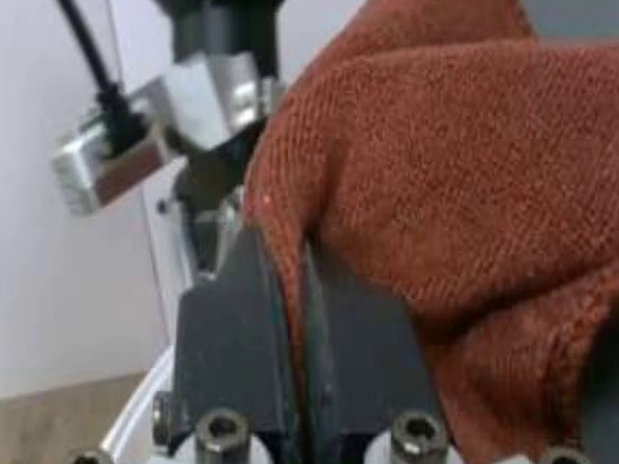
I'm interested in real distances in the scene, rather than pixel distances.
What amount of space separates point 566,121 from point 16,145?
3.187 feet

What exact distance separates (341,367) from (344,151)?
0.05 metres

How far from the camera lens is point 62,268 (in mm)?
1077

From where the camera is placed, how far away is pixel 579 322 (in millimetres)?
136

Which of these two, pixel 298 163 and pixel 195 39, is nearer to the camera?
pixel 298 163

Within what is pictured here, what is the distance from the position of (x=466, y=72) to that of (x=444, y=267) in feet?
0.10

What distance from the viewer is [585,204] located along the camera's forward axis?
0.14 metres

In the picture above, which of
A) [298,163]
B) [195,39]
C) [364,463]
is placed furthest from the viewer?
[195,39]

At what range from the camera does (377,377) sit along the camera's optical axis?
0.10m

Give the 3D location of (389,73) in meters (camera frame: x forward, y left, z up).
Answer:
(0.142, -0.015, 0.024)

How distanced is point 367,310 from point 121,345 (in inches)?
43.10

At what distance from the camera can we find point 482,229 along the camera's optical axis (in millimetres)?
138

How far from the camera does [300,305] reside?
12.2 cm

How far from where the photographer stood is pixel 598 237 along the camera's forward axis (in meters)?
0.14

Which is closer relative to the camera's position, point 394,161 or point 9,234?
point 394,161

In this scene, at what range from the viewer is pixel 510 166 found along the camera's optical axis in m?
0.14

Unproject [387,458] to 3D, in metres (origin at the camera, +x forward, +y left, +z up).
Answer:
(0.089, -0.009, -0.021)

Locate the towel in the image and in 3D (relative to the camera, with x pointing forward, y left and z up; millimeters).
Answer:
(535, 142), at (141, -43, 13)
